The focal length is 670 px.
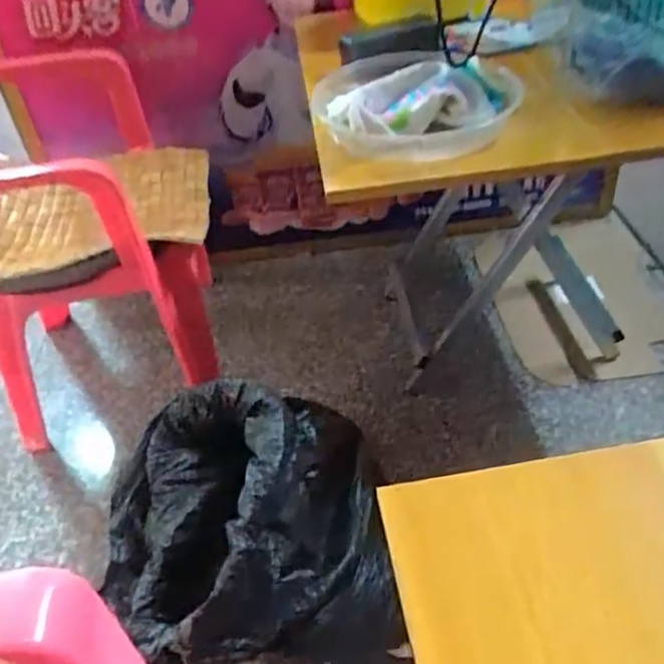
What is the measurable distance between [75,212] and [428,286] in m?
0.678

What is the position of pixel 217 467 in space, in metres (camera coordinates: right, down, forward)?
(-0.136, 0.161, 0.793)

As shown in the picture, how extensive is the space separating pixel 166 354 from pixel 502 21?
827 mm

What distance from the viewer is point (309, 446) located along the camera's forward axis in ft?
2.512

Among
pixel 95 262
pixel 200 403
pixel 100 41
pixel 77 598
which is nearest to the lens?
pixel 77 598

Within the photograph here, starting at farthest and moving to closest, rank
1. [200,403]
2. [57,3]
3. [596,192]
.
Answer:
1. [596,192]
2. [57,3]
3. [200,403]

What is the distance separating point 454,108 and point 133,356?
0.837 metres

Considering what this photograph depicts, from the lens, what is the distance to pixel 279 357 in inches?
49.91

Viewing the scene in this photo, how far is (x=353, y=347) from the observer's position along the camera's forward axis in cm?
126.9

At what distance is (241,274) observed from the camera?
4.929 ft

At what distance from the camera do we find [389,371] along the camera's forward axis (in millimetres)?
1202

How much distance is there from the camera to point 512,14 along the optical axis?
0.940m

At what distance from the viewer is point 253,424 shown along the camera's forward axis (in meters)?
0.728

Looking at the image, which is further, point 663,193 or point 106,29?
point 663,193

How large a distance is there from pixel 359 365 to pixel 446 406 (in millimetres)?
181

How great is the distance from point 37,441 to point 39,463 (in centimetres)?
3.9

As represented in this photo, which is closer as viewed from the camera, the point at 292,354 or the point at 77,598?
the point at 77,598

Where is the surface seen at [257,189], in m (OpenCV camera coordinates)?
(-0.156, -0.299, 1.397)

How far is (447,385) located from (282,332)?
35.4 cm

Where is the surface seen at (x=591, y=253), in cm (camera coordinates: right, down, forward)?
(58.2, -17.7, 149.9)

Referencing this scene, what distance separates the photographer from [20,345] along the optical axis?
1.067 m

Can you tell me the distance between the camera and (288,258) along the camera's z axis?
1.501 meters

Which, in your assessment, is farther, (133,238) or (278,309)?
(278,309)
